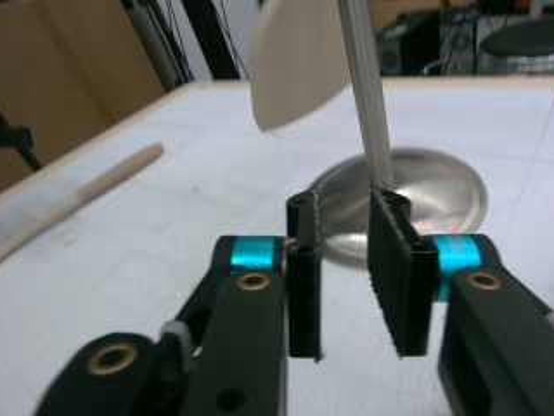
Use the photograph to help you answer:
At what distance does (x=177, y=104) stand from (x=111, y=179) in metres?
0.246

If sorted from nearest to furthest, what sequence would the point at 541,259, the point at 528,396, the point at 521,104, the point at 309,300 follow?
the point at 528,396
the point at 309,300
the point at 541,259
the point at 521,104

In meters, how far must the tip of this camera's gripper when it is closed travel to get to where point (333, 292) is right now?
0.141

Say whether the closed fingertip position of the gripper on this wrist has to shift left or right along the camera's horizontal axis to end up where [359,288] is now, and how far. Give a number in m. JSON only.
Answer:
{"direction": "right", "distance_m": 0.035}

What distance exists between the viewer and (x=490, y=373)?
0.167ft

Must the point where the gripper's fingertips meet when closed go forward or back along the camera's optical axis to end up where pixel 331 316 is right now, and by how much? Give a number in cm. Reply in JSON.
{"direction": "forward", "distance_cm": 11.8}

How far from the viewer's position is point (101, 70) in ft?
6.338

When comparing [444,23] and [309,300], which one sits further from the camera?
[444,23]

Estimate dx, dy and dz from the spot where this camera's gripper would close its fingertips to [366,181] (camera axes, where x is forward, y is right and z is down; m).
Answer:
(0.198, 0.057, -0.029)

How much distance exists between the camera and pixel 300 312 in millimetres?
77

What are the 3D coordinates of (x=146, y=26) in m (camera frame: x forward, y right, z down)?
(2.122, -0.714, -0.997)

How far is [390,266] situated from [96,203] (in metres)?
0.439

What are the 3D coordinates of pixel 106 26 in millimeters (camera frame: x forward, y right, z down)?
(1907, -832, -890)

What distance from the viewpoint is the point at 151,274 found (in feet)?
1.038

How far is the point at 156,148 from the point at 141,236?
174 millimetres

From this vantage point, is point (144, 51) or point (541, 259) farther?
point (144, 51)

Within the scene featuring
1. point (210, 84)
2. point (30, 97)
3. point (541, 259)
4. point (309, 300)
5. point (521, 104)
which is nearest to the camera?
point (309, 300)

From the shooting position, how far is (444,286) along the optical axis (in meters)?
0.074

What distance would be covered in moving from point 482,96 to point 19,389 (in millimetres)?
469

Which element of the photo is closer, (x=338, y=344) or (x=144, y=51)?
(x=338, y=344)

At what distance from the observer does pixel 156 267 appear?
32.1cm

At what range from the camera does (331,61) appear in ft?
0.968

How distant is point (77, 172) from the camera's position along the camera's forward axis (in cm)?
55.6

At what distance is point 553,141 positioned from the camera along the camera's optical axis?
28.9 cm

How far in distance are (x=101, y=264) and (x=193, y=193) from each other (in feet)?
0.359

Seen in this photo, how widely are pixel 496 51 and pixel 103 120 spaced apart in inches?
70.70

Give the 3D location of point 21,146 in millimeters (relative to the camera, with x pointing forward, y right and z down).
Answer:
(437, -281, -68)
